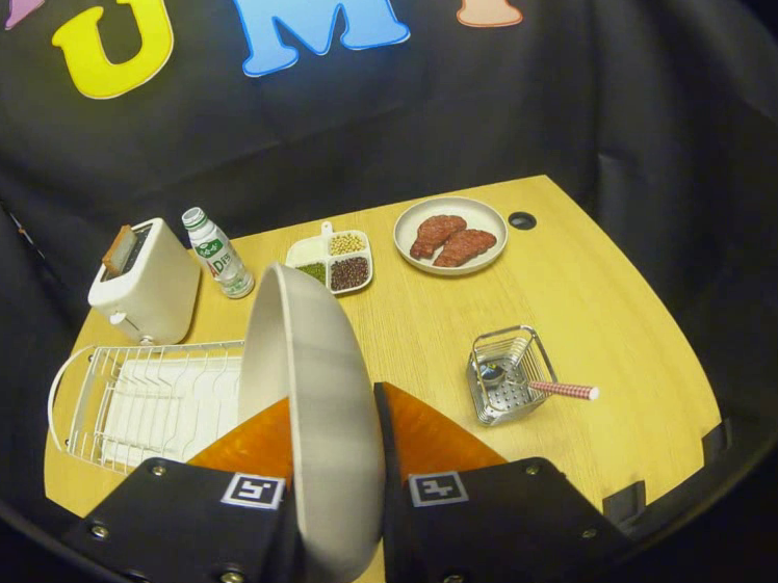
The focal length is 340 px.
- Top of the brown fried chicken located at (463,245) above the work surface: 19 millimeters.
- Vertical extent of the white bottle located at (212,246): 204 millimeters.
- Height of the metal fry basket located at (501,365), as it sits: 78 millimeters.
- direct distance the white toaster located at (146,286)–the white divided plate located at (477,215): 612 millimeters.
